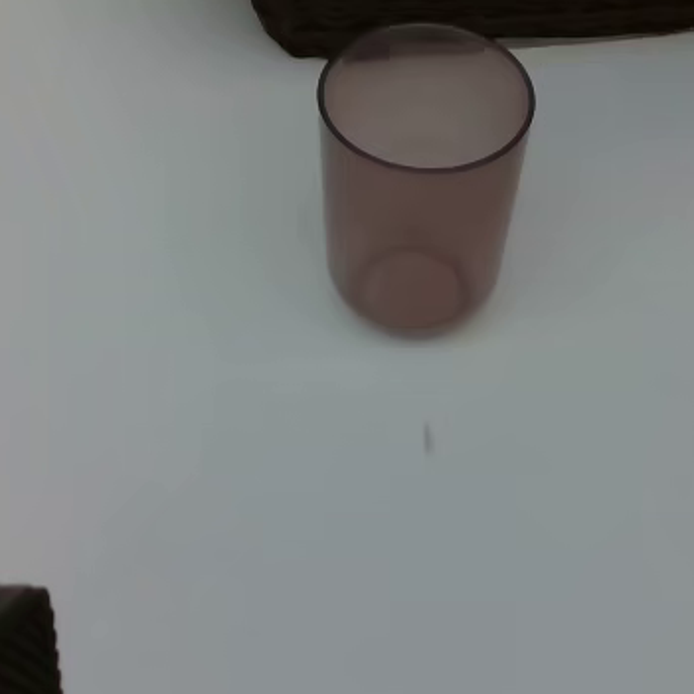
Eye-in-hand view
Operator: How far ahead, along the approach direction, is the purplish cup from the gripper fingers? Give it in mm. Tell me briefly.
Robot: 239 mm from the fingertips.
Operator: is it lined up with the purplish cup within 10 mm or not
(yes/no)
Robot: no
